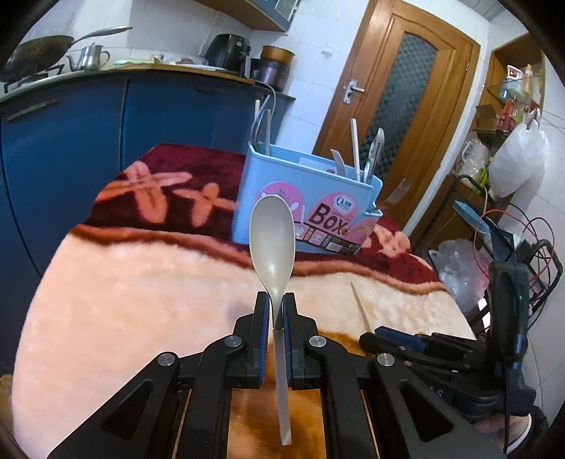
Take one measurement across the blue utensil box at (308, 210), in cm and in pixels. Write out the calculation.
True span ≈ 12.5 cm
Edges: (300, 251), (319, 156)
Apparent span = sqrt((319 - 300)^2 + (251 - 156)^2) = 97 px
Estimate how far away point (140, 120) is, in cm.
48.7
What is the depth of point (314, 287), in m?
0.23
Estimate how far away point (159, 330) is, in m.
0.14
